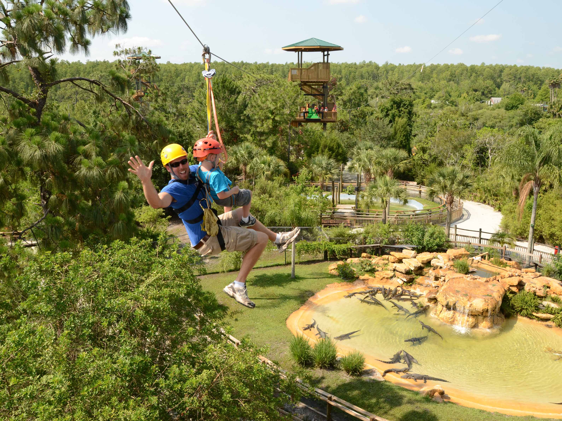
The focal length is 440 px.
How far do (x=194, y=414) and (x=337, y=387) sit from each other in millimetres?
6205

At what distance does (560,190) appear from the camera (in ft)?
68.2

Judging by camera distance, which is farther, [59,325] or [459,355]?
[459,355]

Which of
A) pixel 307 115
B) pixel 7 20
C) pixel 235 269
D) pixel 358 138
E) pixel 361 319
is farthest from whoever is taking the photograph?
pixel 358 138

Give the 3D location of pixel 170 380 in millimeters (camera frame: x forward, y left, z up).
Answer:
(4262, 1076, -1663)

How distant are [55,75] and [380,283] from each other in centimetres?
1358

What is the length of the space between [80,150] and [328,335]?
29.1 ft

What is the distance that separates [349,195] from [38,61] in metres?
29.8

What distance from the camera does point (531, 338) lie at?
13523mm

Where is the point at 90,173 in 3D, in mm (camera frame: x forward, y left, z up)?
(8461, 3698, 712)

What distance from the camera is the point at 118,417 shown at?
3691 millimetres

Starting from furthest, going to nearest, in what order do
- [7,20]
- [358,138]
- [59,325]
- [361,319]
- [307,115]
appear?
[358,138] > [307,115] > [361,319] > [7,20] > [59,325]

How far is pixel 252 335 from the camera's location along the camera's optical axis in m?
12.9

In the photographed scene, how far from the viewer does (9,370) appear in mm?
3934

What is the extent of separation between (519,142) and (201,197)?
668 inches

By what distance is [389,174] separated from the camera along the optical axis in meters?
29.0

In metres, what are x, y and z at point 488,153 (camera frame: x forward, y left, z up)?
(37.94, -18.09, 4.96)

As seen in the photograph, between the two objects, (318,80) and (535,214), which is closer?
(535,214)

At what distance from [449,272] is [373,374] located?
7770 millimetres

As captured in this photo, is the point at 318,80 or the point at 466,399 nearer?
the point at 466,399

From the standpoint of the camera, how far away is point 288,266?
1970 centimetres

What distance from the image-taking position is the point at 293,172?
38.6 meters

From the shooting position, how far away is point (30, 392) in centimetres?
379
